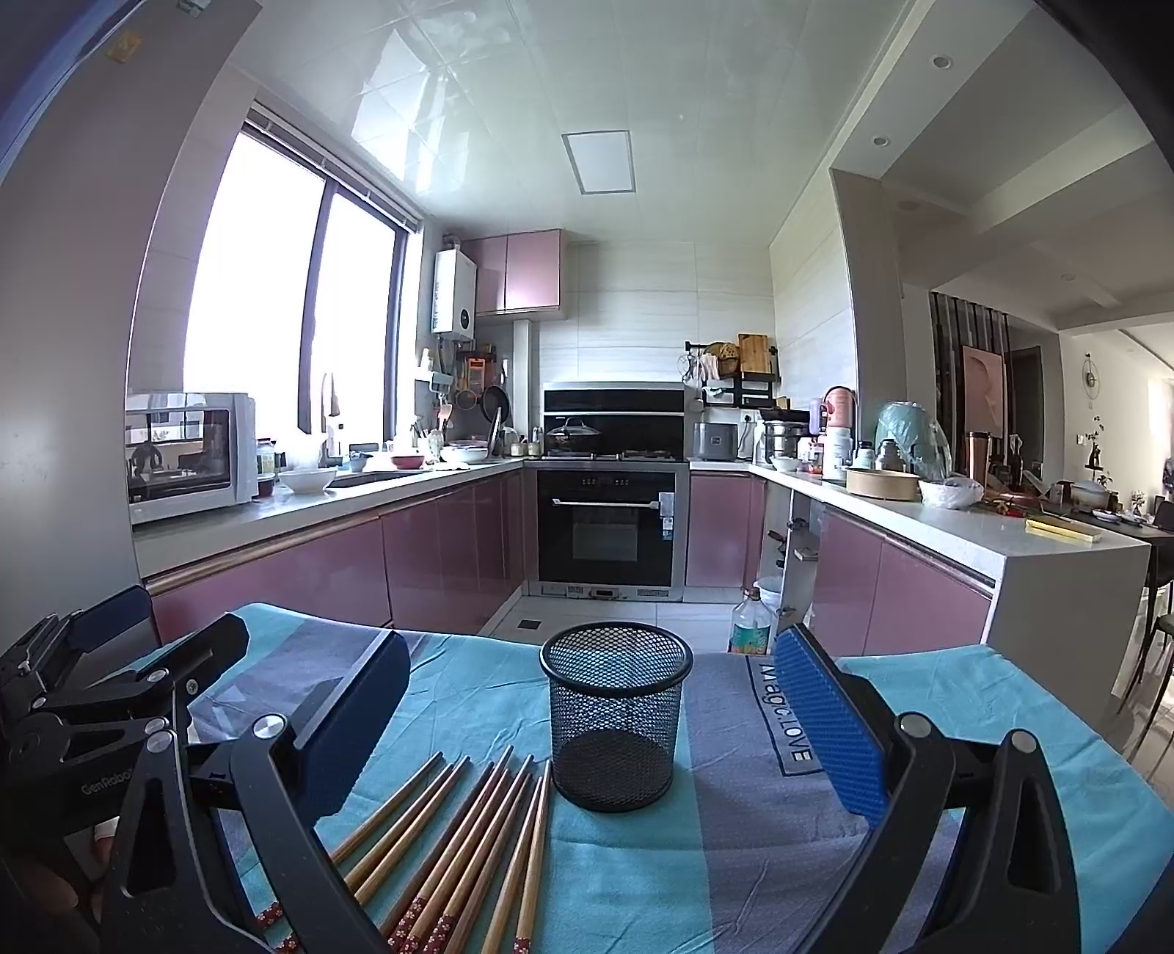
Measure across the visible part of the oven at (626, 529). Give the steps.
Real span ≈ 82.9 cm
Endpoints: (536, 528), (686, 531)
Span in the image = √((686 − 536)² + (531 − 528)²) = 150 px
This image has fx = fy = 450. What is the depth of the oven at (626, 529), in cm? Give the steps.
Distance = focal length × real span / span in the image = 450 × 82.9 / 150 = 248.7 cm
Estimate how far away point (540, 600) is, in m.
2.526
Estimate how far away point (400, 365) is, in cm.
231.0
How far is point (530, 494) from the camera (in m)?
2.497
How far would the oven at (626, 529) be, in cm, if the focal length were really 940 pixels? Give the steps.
Distance = focal length × real span / span in the image = 940 × 82.9 / 150 = 519.5 cm
